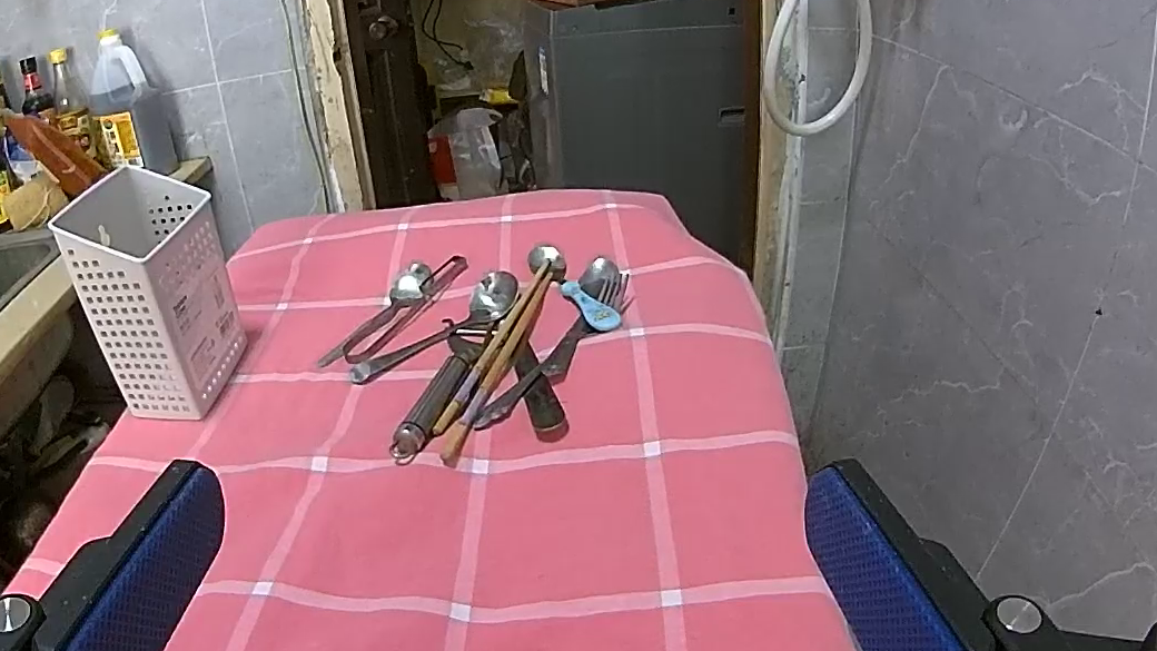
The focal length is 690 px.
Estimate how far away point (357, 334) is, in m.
0.546
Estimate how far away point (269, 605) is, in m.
0.299
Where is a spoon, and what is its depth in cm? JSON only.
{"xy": [490, 301], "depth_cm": 54.4}
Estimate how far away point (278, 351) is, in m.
0.538
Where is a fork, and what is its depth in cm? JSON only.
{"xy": [557, 362], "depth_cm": 46.3}
